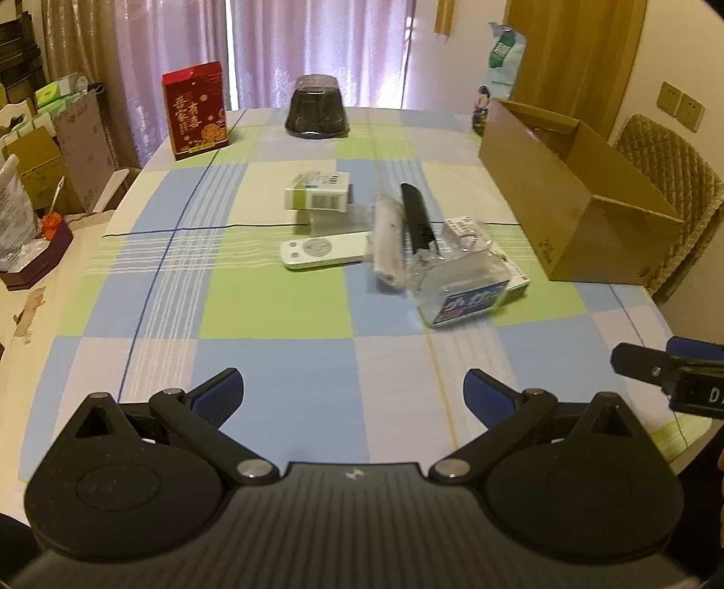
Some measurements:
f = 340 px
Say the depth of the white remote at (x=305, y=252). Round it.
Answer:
Approximately 36 centimeters.
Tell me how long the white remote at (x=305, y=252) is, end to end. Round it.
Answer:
Approximately 10 centimeters.
